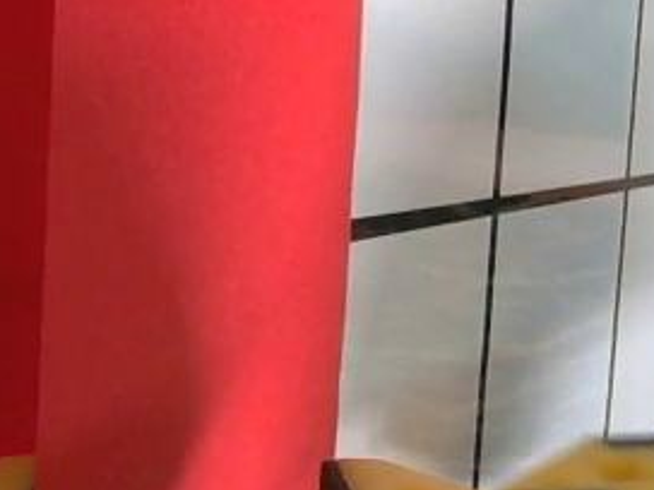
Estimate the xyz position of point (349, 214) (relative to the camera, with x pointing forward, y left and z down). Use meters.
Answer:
(0.159, -0.003, -0.005)

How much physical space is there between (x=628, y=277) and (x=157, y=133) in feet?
0.826

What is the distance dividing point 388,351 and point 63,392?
10.9 cm

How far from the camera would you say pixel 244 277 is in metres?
0.116

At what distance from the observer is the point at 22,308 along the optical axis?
10.7 centimetres

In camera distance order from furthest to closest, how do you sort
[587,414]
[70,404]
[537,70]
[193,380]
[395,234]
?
[587,414]
[537,70]
[395,234]
[193,380]
[70,404]

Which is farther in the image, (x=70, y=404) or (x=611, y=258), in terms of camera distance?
(x=611, y=258)

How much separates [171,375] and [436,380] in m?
0.112

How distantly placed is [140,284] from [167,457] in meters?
0.021

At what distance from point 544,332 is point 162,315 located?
6.91 inches

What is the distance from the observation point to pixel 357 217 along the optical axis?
0.170m

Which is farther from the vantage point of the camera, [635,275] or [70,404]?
[635,275]

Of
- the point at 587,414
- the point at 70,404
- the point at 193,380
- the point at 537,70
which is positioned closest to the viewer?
the point at 70,404

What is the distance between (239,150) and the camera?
11.0cm

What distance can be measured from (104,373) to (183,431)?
20 mm

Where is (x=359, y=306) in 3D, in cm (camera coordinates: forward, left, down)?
(17.5, -0.5, 1.1)

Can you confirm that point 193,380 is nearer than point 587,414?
Yes

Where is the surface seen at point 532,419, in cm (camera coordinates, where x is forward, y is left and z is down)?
(25.8, -5.1, 4.4)

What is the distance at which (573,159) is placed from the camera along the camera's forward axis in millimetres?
261

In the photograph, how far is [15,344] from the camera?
10.7 cm

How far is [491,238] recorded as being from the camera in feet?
0.726

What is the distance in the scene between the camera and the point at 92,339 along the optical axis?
0.284 ft

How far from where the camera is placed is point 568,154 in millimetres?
257
